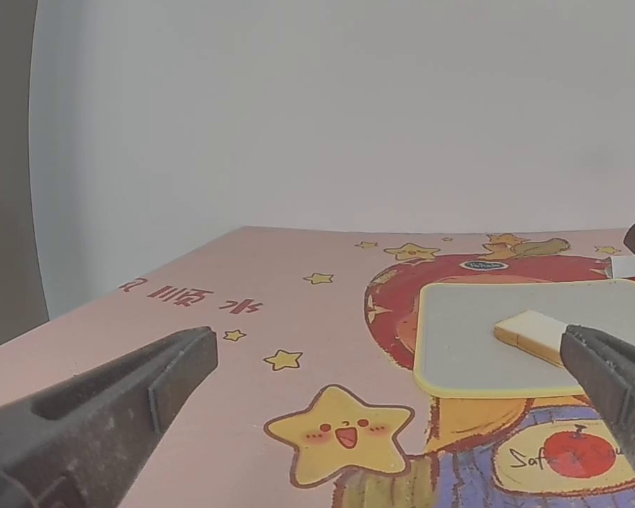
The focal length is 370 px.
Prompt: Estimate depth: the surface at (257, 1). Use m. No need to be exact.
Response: 0.63m

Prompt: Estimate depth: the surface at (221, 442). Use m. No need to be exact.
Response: 0.22m

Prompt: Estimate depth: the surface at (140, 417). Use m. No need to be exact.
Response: 0.08m

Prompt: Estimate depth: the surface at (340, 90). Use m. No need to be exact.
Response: 0.64m

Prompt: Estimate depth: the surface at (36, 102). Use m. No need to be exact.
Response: 0.82m

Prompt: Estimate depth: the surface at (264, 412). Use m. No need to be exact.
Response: 0.25m

